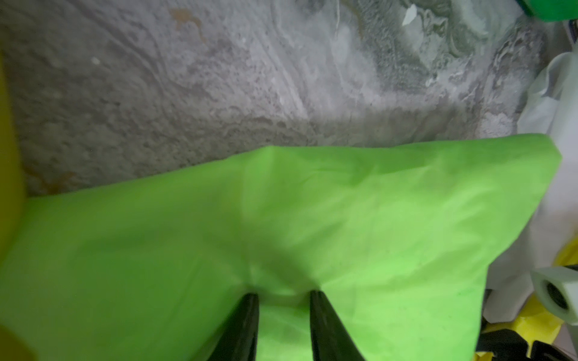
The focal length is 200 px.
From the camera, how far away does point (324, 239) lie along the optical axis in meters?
0.09

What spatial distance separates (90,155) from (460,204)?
0.550ft

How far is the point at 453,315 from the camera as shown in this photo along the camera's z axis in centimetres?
12.4

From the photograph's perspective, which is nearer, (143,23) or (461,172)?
(143,23)

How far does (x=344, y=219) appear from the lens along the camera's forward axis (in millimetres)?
94

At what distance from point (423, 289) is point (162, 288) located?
12.7cm

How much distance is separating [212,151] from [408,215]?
3.90 inches

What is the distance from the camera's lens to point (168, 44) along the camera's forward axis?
0.07 meters

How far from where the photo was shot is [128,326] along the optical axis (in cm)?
6.7

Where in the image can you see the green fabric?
(282,203)

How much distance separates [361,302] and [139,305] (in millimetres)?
98

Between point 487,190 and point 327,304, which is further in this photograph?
point 487,190

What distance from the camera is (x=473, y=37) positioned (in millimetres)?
134

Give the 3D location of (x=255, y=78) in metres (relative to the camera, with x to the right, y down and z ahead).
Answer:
(-0.011, -0.038, 0.078)

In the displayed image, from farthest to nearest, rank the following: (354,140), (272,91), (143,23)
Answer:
(354,140), (272,91), (143,23)

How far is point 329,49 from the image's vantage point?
0.295 ft

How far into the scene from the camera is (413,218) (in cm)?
10.5

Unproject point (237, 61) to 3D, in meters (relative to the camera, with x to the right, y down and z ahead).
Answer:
(-0.018, -0.042, 0.075)
